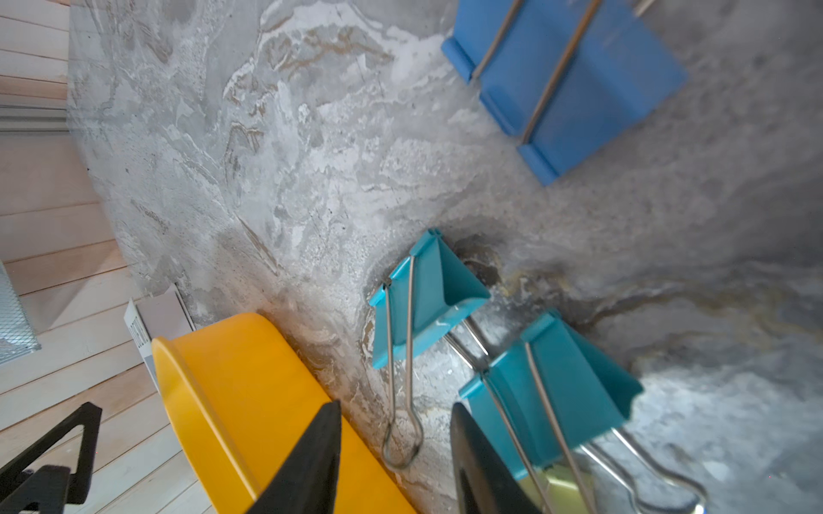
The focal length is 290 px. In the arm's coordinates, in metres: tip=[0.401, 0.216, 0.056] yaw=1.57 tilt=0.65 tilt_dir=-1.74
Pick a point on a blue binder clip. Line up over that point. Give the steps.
Blue binder clip: at (570, 88)
Spot straight below the gripper: (453, 350)
Error right in the picture ~ 0.030 m
Error up in the picture ~ 0.091 m
Picture right, in the arm's axes = (cos(yaw), sin(yaw)) = (cos(1.57), sin(1.57)) = (0.001, 1.000)
Picture up, in the arm's axes = (-sin(yaw), cos(yaw)) = (-1.000, 0.001)
Move = error right * picture right + error up * picture up = 0.030 * (0.001, 1.000) + 0.091 * (-1.000, 0.001) = (-0.091, 0.030) m
Target = tip + move = (0.401, 0.216) + (-0.091, 0.030) = (0.310, 0.246) m
Length of the move = sqrt((-0.091)**2 + 0.030**2) = 0.096 m
Lined up already (within 0.02 m)? 0.096 >= 0.02, so no
